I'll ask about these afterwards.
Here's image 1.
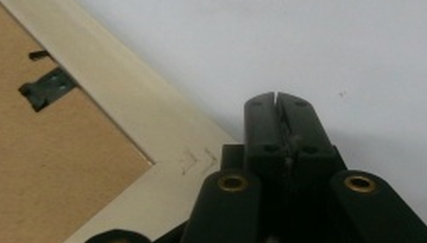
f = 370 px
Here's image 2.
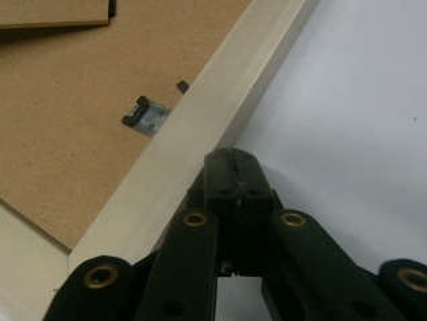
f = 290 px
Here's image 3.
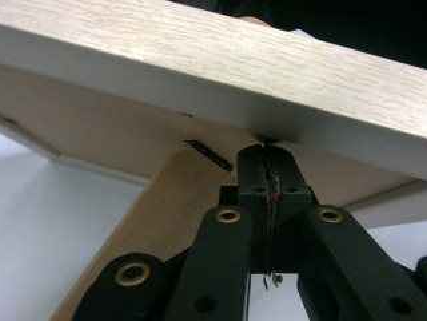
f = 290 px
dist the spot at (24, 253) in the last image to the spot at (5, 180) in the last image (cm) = 7
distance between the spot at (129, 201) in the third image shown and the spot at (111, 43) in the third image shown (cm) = 19
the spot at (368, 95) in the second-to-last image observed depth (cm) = 13
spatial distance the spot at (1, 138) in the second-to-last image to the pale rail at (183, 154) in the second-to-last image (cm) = 12
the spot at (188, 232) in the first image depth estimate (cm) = 6
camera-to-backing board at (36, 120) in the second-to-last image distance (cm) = 16
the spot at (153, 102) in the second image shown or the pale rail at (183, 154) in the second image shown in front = pale rail at (183, 154) in the second image shown
